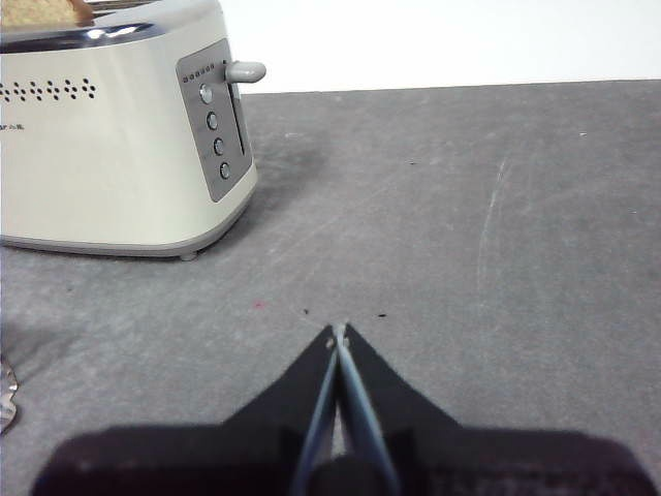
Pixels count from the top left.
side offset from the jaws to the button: 9.8 centimetres to the left.
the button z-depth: 34.8 centimetres.
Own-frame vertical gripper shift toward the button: Up.
